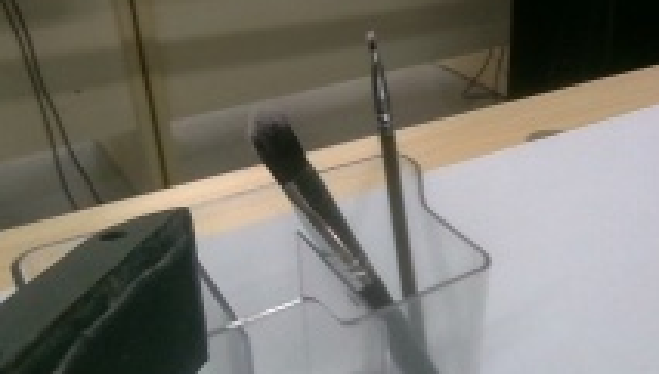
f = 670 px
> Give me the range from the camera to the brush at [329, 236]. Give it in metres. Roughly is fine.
about 0.23 m
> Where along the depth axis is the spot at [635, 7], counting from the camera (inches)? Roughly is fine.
about 53 in
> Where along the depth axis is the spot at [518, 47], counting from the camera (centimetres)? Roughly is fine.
about 142 cm
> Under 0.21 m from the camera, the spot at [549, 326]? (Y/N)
N
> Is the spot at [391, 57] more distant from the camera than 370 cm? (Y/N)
N
